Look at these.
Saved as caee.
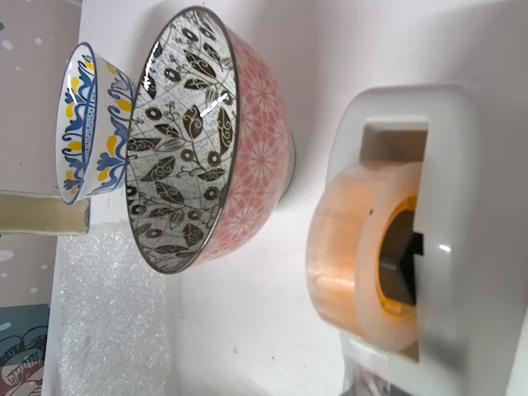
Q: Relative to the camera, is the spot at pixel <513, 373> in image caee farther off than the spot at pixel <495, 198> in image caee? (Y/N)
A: Y
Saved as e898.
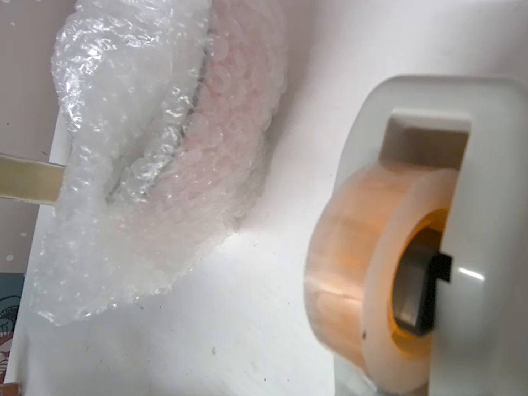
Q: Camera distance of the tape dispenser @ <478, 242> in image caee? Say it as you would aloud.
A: eight centimetres
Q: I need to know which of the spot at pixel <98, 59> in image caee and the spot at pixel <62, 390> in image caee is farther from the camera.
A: the spot at pixel <62, 390> in image caee
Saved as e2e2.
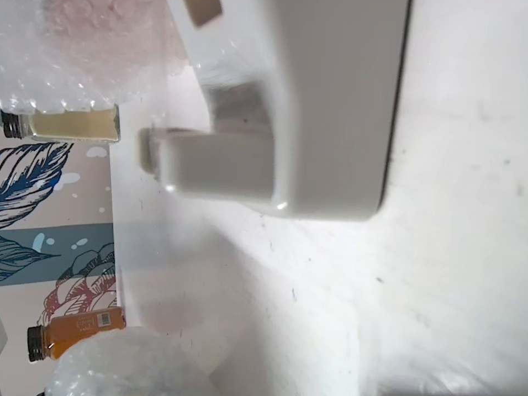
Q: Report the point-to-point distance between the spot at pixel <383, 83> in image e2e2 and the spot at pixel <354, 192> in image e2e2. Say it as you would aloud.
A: two centimetres
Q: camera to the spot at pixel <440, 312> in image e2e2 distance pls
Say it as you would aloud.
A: seven centimetres
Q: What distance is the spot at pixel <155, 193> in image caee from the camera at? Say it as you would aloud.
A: twenty-four centimetres
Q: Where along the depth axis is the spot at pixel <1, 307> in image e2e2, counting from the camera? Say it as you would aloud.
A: seventy centimetres
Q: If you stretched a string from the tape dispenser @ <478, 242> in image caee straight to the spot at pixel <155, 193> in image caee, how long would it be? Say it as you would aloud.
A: nineteen centimetres
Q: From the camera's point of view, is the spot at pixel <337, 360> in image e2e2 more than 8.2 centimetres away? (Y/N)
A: Y
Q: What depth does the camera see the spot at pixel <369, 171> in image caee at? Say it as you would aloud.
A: ten centimetres
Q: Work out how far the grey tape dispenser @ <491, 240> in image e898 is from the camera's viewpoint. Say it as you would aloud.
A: seven centimetres
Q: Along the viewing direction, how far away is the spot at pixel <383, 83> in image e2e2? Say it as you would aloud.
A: seven centimetres
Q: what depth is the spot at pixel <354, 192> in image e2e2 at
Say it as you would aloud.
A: eight centimetres
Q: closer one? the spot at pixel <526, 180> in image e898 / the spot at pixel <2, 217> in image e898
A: the spot at pixel <526, 180> in image e898
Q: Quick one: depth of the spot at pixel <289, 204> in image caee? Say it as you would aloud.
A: twenty-one centimetres
